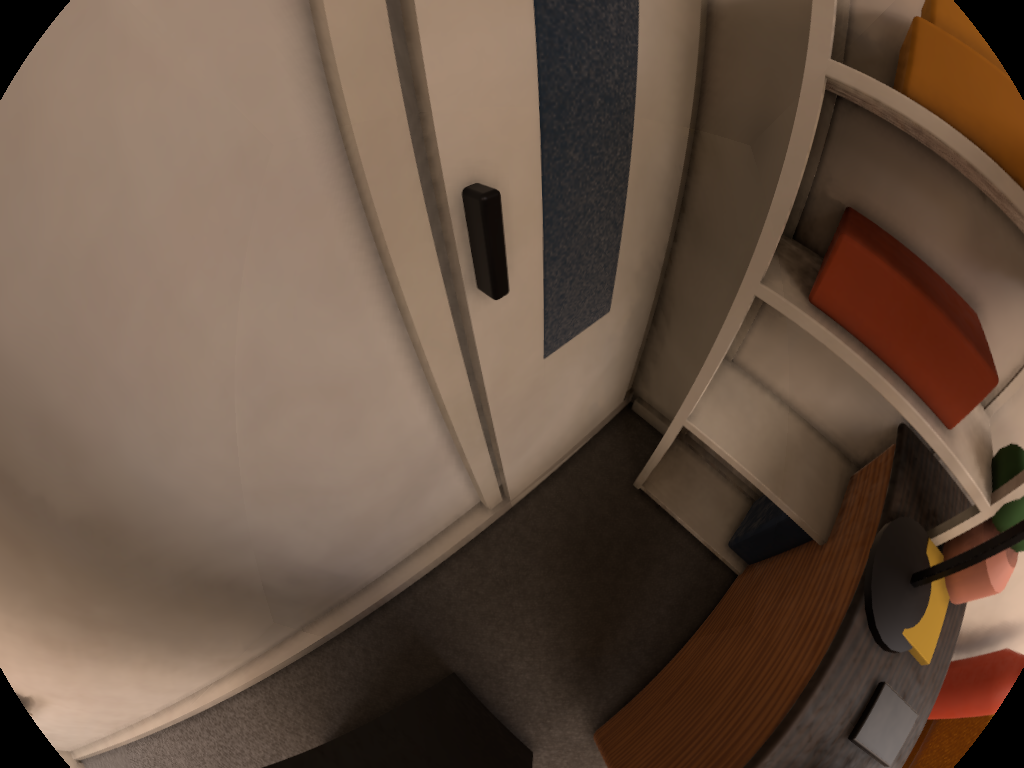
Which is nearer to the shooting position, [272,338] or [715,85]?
[272,338]

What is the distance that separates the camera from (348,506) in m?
0.703

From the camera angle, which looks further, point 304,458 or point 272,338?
point 304,458

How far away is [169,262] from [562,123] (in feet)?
1.673

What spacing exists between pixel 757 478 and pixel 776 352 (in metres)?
0.357

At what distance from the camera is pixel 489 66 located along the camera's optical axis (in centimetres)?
27.5

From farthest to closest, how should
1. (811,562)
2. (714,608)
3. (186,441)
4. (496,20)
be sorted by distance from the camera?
(714,608), (811,562), (186,441), (496,20)

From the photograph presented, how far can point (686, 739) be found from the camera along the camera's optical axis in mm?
400

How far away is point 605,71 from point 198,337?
64.8cm

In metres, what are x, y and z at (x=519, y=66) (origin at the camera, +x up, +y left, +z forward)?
(0.369, -0.009, 0.292)

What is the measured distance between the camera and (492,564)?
1143 mm

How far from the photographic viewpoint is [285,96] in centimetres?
21.7

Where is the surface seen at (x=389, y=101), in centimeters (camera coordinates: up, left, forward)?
(28.4, 12.3, 25.9)

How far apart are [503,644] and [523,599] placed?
0.588ft

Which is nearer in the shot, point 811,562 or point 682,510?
point 811,562

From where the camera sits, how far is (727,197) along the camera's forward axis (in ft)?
2.200

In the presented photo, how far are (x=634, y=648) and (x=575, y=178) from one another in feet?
4.361

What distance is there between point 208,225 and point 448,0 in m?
0.334

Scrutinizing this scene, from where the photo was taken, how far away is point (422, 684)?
0.873 meters

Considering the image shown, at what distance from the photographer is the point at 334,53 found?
7.45 inches

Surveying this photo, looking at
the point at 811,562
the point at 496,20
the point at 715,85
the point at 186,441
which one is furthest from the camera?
the point at 811,562

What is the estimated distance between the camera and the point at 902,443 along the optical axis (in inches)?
18.08

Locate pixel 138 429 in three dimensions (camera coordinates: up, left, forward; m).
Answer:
(-0.060, 0.496, 0.276)
